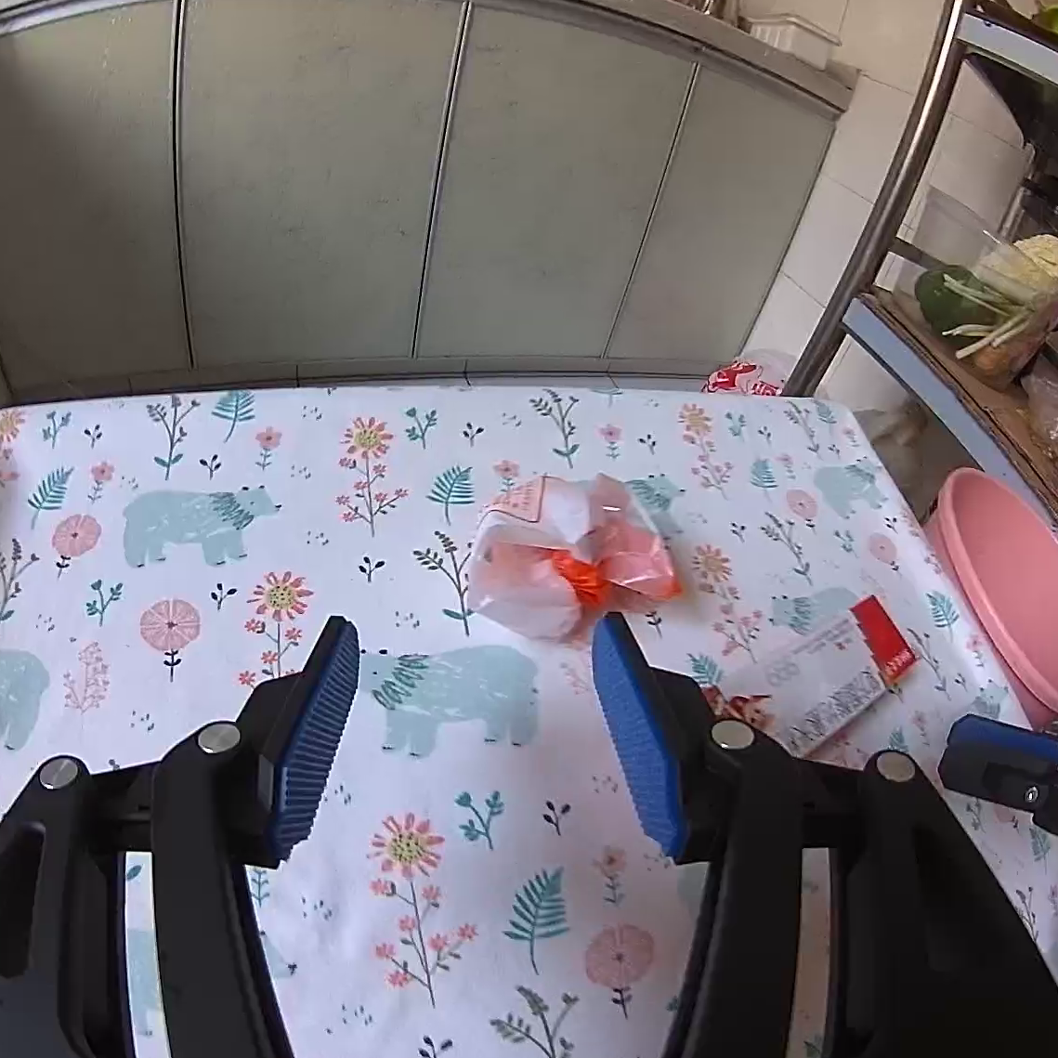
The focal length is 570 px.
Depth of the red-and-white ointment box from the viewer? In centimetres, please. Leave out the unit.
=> 17.1
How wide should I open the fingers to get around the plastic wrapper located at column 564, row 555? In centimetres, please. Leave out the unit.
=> 6.8
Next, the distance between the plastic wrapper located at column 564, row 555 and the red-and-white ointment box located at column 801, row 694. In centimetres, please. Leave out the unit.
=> 10.2
